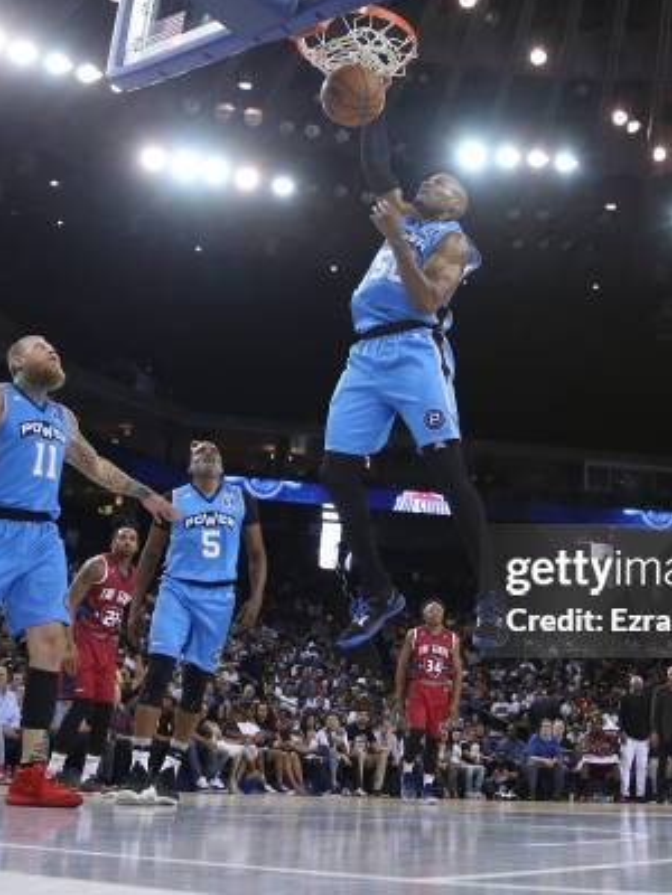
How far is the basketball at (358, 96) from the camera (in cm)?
463.7
